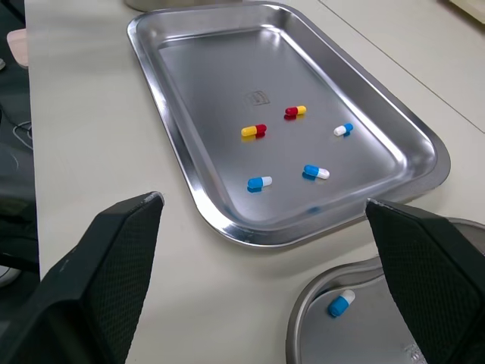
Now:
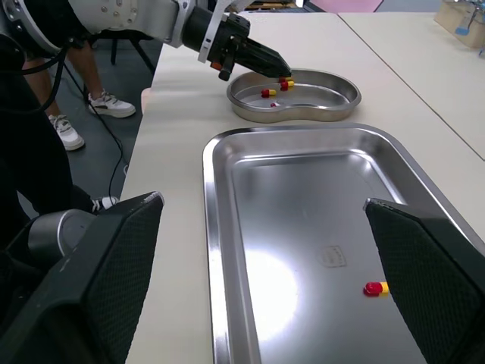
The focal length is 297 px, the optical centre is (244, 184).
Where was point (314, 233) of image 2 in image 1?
[240, 86]
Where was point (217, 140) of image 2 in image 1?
[138, 18]
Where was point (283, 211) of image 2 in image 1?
[212, 73]
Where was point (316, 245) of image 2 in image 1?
[244, 93]
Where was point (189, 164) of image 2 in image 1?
[113, 48]
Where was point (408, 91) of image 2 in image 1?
out of view
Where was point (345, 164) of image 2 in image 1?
[258, 37]
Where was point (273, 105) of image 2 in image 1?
out of view
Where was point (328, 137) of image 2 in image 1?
[240, 14]
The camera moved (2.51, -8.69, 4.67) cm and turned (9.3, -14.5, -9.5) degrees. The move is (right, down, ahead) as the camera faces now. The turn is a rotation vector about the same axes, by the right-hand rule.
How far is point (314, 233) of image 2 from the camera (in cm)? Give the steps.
In image 1: (240, 86)
Lens distortion: small
Without the rotation = (240, 86) rotated by (-9.3, 14.5, 9.5) degrees = (327, 142)
Shift in y = 142 − 233 = -91 px
Pixels from centre = 142 − 184 = -42 px
Depth = (focal length × move down − pixels from centre × move ahead) ÷ shift = (297 × (-8.69) − (-42) × 4.67) ÷ (-91) = (-2580.93 − (-196.14)) ÷ (-91) = -2384.79 ÷ (-91) = 26.2 cm
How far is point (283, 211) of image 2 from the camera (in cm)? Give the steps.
In image 1: (212, 73)
Lens distortion: small
Without the rotation = (212, 73) rotated by (-9.3, 14.5, 9.5) degrees = (301, 127)
Shift in y = 127 − 211 = -84 px
Pixels from centre = 127 − 184 = -57 px
Depth = (focal length × move down − pixels from centre × move ahead) ÷ shift = (297 × (-8.69) − (-57) × 4.67) ÷ (-84) = (-2580.93 − (-266.19)) ÷ (-84) = -2314.74 ÷ (-84) = 27.6 cm
